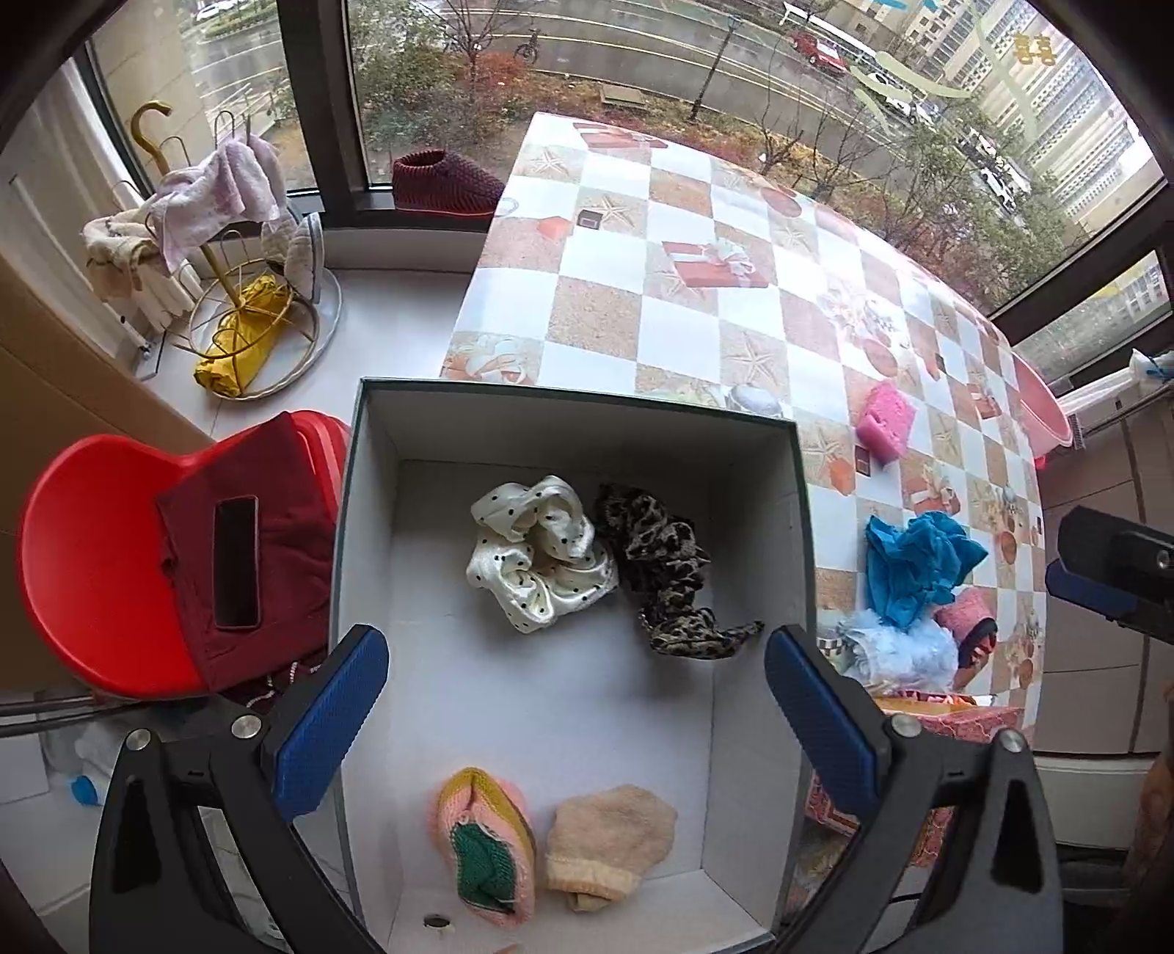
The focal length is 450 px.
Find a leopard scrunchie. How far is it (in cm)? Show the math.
Location: (665, 575)
Edge pixels: (601, 486), (723, 658)
Size in pixels = sqrt((723 - 601)^2 + (658 - 486)^2) = 211 px
Real size ≈ 10.9 cm
Depth = focal length * real size / size in pixels = 450 * 10.9 / 211 = 23.2 cm
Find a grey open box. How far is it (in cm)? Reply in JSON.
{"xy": [799, 528], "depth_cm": 19.7}
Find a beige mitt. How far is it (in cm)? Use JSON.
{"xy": [613, 839], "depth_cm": 19.3}
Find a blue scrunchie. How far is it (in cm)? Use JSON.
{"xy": [916, 564], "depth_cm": 26.9}
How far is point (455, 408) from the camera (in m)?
0.19
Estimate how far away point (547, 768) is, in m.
0.23
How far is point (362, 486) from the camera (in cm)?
17.7
